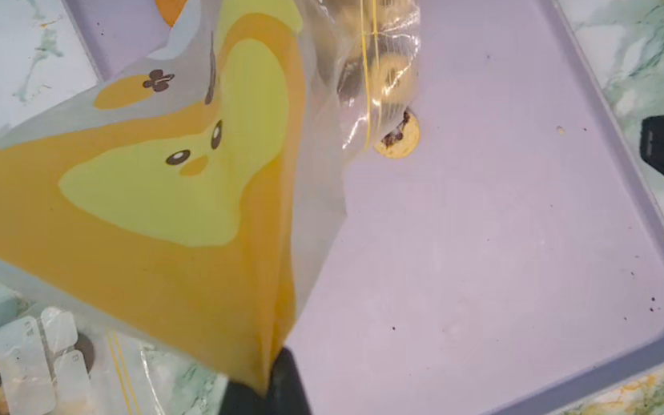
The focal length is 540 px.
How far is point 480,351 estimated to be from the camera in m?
0.38

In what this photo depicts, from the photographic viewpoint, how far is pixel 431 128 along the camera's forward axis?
345 mm

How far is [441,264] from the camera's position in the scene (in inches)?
14.47

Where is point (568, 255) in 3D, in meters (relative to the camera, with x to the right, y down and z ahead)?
(0.140, 0.022, 0.368)

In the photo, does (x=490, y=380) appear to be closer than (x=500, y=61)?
No

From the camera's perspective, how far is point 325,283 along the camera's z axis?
0.37 metres

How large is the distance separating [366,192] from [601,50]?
0.528 ft

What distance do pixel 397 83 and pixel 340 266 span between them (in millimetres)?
116

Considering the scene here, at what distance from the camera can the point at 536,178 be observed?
0.35m

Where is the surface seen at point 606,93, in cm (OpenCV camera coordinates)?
(16.2, -6.8, 34.5)

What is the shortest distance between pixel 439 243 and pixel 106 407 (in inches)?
9.56

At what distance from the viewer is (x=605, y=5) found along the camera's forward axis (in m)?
0.33

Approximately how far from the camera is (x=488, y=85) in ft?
1.11

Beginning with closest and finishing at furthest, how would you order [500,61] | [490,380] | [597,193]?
[500,61] → [597,193] → [490,380]

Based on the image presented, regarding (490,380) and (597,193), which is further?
(490,380)

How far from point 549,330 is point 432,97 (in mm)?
152

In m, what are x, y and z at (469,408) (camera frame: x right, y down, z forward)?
(0.082, 0.111, 0.391)

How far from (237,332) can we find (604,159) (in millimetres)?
316

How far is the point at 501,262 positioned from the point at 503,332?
0.04 m

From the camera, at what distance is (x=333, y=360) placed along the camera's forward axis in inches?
15.01

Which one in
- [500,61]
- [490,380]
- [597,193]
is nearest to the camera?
[500,61]

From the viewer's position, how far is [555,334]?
380 mm
